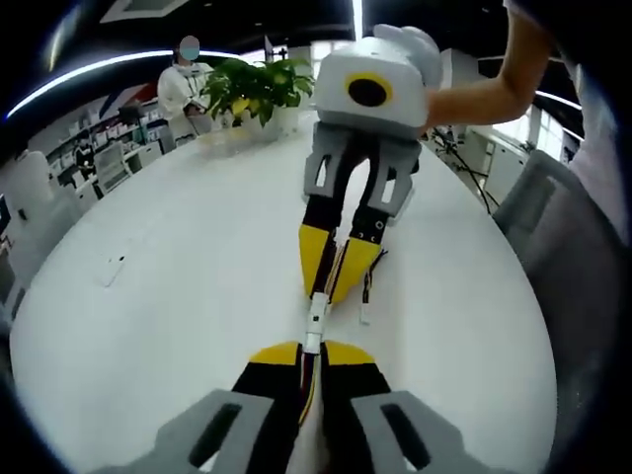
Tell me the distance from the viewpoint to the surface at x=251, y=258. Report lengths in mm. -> 217
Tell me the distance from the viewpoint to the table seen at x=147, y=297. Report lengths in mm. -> 172
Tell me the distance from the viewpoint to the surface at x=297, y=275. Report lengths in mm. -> 198
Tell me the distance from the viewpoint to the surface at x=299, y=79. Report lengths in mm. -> 502
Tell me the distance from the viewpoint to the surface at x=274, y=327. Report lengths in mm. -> 156
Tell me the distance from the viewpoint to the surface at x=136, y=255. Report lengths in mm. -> 225
